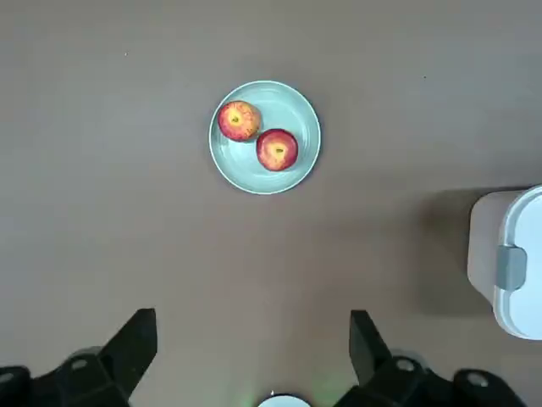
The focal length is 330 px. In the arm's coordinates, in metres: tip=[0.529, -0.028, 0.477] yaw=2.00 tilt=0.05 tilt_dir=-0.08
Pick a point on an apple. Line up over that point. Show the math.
Apple: pixel (275, 144)
Spot straight below the gripper: (278, 192)
Gap right in the image ~ -0.004 m
Gap up in the image ~ 0.088 m
Image right, in the arm's axes = (cos(yaw), sin(yaw)) = (cos(2.00), sin(2.00)) = (-0.416, 0.909)
Image up, in the arm's axes = (-sin(yaw), cos(yaw)) = (-0.909, -0.416)
Move = gap right * image right + gap up * image up = -0.004 * (-0.416, 0.909) + 0.088 * (-0.909, -0.416) = (-0.078, -0.040) m
New position = tip + move = (0.529, -0.028) + (-0.078, -0.040) = (0.451, -0.068) m
Distance to move = sqrt((-0.078)**2 + (-0.040)**2) = 0.088 m
Lined up to begin with (within 0.02 m)? 0.088 >= 0.02, so no
